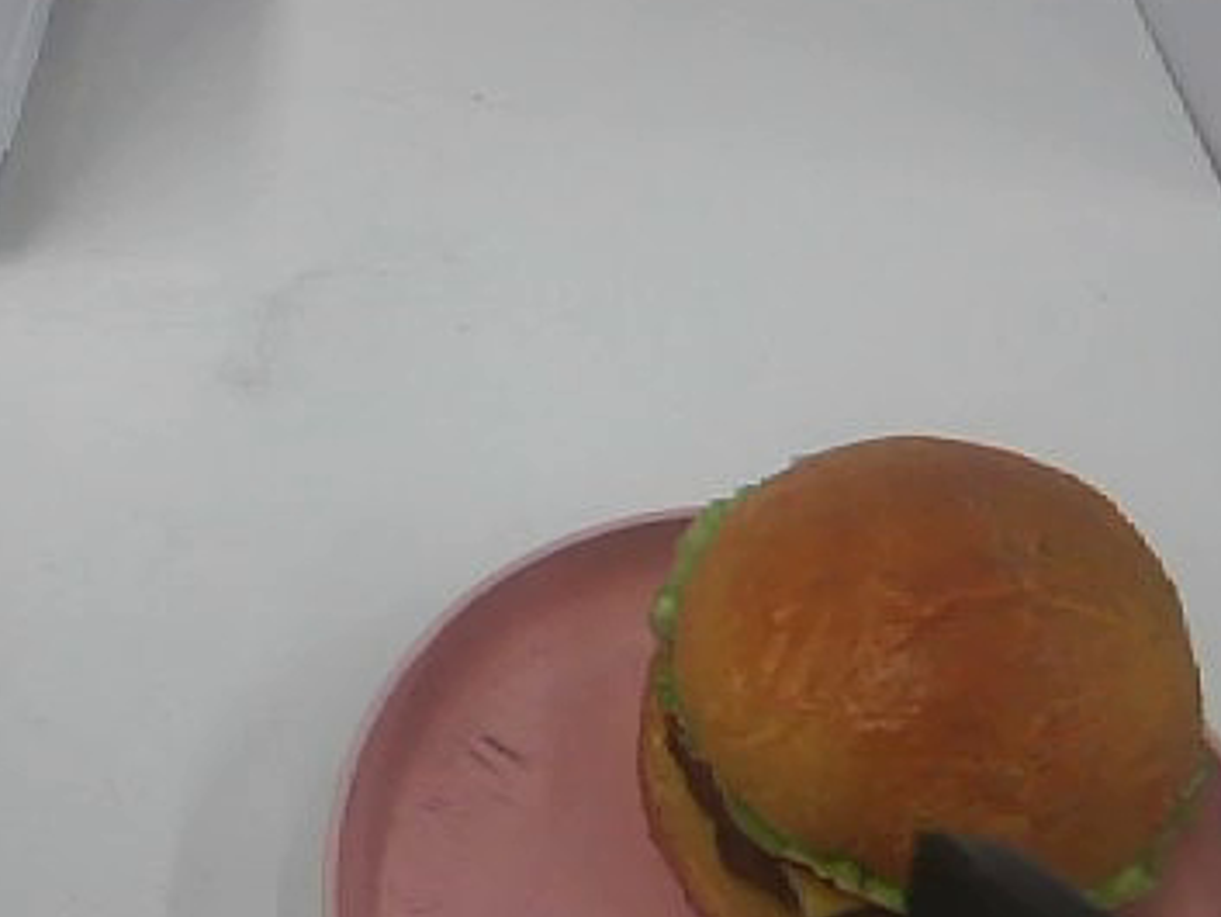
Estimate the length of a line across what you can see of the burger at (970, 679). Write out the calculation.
Real size: about 11.3 cm
Endpoints: (649, 806), (1177, 598)
Size in the image = sqrt((1177 - 649)^2 + (806 - 598)^2) = 567 px
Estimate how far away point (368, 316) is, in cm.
50.4
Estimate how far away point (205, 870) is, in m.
0.38
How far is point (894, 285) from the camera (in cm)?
52.4
